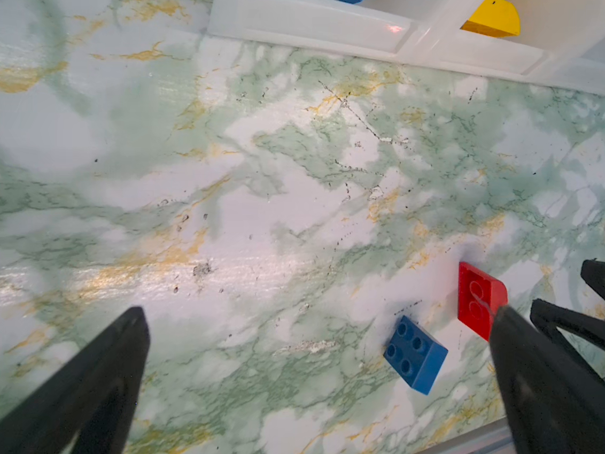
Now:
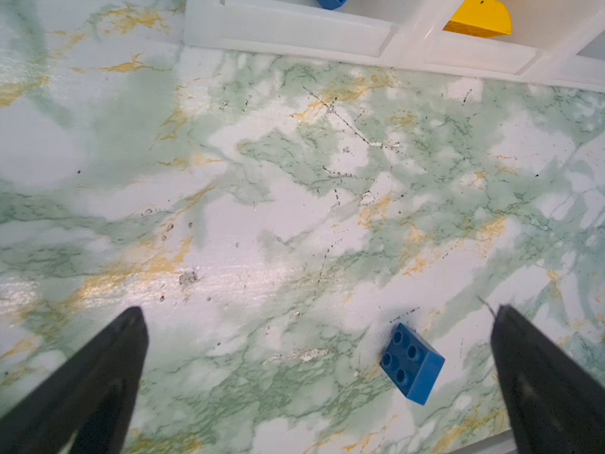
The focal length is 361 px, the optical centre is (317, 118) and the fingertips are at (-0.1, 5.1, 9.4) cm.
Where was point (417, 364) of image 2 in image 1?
[422, 355]
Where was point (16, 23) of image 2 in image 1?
[36, 6]
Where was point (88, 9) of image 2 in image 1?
out of view
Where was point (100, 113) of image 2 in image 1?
[119, 101]
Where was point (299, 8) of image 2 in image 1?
[325, 2]
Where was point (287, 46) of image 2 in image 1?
[310, 39]
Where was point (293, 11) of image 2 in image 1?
[319, 4]
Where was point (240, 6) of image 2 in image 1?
out of view
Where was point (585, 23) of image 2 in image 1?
[592, 27]
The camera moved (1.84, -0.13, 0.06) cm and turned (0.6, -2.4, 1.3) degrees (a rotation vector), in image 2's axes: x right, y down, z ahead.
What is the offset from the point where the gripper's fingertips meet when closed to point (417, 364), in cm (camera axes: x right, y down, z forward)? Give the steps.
In image 1: (422, 355)
Lens distortion: small
With the camera's turn undone = (422, 355) rotated by (-0.6, 2.4, -1.3) degrees = (445, 361)
Parallax in x = 445 − 417 = 28 px
Pixels from centre = 445 − 317 = 128 px
Depth = (focal length × move right − pixels from centre × move ahead) / parallax = (361 × 1.84 − 128 × 0.06) / 28 = (664.24 − 7.68) / 28 = 656.56 / 28 = 23.4 cm
Right of the camera ≈ 6.5 cm
Down from the camera ≈ 15.0 cm
Offset = (right, down, depth) − fingertips = (6.5, 15.0, 23.4) − (-0.1, 5.1, 9.4) = (6.6, 9.9, 14.0) cm
Would the fingertips close on that exact spot? no
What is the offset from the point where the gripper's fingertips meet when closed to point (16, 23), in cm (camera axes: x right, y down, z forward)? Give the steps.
In image 1: (36, 6)
Lens distortion: small
With the camera's turn undone = (36, 6) rotated by (-0.6, 2.4, -1.3) degrees = (58, 20)
Parallax in x = 58 − 16 = 42 px
Pixels from centre = 58 − 317 = -259 px
Depth = (focal length × move right − pixels from centre × move ahead) / parallax = (361 × 1.84 − (-259) × 0.06) / 42 = (664.24 − (-15.54)) / 42 = 679.78 / 42 = 16.2 cm
Right of the camera ≈ -13.6 cm
Down from the camera ≈ -4.0 cm
Offset = (right, down, depth) − fingertips = (-13.6, -4.0, 16.2) − (-0.1, 5.1, 9.4) = (-13.5, -9.1, 6.8) cm
Would the fingertips close on that exact spot? no
